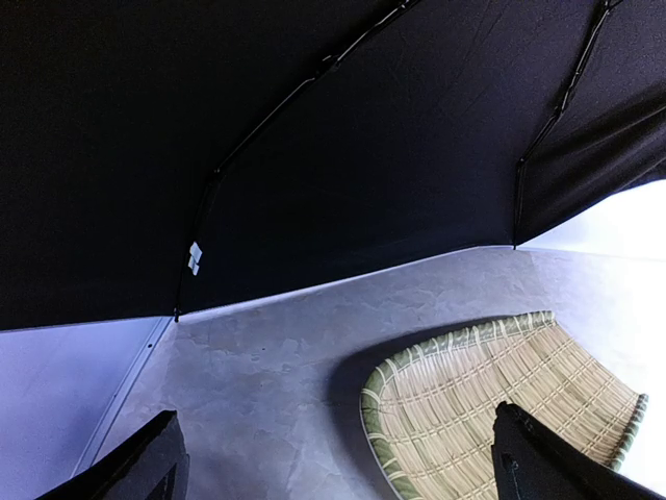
how far away is point 558,211 from the camera in this shot

approx. 40.9 centimeters

Which is farther from the spot the photo was taken from, point 352,90 or point 516,158?

point 516,158

What's the depth to point 539,140?

approx. 31.7 centimeters

I need to know: is point 466,377 nearer the camera than point 289,295 is? Reply YES or NO.

YES

how far away is point 307,103 from the camera in this shot

approx. 21.1 centimeters

how far point 307,103 from point 516,158

approx. 23.4 centimeters

